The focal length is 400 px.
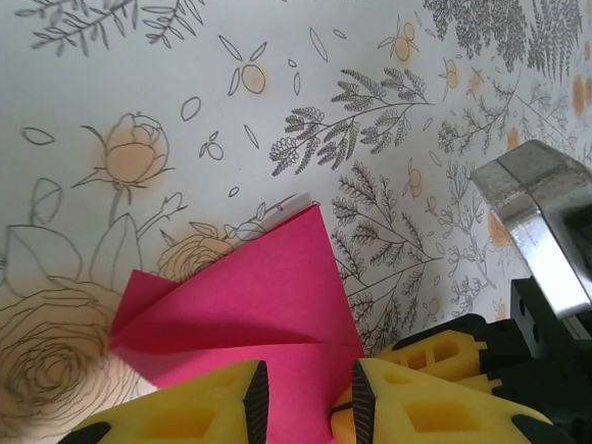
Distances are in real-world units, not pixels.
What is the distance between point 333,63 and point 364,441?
0.424ft

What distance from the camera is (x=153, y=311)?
0.11m

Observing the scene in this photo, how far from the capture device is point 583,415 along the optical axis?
0.11m

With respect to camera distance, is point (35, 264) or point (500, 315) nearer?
point (35, 264)

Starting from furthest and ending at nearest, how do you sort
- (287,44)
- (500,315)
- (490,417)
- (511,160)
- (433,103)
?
(500,315) → (433,103) → (287,44) → (511,160) → (490,417)

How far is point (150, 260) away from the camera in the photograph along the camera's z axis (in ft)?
0.35

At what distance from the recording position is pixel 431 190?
0.670ft

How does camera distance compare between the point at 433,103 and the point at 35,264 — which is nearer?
the point at 35,264

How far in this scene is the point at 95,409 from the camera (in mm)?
100

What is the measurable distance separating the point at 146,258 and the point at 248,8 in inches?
3.33

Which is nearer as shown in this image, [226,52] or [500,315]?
[226,52]

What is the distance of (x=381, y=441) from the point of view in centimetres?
6.6

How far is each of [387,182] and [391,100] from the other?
37 mm

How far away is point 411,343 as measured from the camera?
0.528 ft

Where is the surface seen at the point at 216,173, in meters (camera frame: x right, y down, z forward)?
(-0.024, -0.015, 0.122)

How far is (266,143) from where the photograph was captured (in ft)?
0.44

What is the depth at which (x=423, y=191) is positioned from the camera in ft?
0.65

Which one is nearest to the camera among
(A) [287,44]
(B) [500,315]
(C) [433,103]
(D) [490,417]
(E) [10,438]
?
(D) [490,417]

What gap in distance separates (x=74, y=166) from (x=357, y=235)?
10.7 centimetres

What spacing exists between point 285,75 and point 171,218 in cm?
6.4

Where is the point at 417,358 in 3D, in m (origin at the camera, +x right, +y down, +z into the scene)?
(0.048, 0.054, 0.155)

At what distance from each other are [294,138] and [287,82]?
0.063 feet

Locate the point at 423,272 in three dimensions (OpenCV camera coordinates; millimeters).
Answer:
(65, 26, 201)
